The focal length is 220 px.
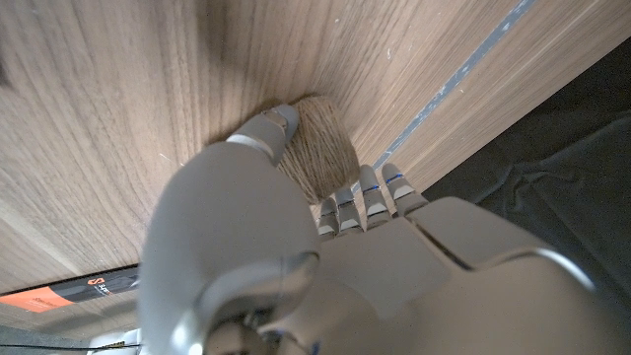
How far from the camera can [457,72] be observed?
0.713 feet

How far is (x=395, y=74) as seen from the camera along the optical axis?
7.40 inches

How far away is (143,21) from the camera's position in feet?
0.34

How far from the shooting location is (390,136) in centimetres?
27.1

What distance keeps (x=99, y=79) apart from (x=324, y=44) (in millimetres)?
128

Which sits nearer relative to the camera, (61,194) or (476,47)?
(61,194)

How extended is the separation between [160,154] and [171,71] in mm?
67

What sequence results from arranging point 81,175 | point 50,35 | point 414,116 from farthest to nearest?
point 414,116
point 81,175
point 50,35

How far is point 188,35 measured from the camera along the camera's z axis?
0.11 m

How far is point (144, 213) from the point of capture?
21.6cm

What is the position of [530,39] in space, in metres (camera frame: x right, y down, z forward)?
(0.219, -0.131, 0.218)

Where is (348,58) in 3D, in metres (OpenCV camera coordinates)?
(0.027, -0.083, 0.159)

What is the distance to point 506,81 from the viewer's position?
10.36 inches

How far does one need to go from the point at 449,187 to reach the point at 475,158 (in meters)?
0.08

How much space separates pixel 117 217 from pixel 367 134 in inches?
10.30

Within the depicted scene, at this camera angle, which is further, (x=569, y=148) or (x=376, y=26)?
(x=569, y=148)

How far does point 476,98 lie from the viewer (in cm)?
27.0

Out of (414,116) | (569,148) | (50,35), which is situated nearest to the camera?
(50,35)

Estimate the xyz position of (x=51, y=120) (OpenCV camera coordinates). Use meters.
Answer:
(-0.144, -0.032, 0.122)

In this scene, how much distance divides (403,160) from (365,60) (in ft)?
0.69

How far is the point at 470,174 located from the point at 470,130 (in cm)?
14.0

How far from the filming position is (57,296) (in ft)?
0.92

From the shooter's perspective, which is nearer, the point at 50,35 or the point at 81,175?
the point at 50,35
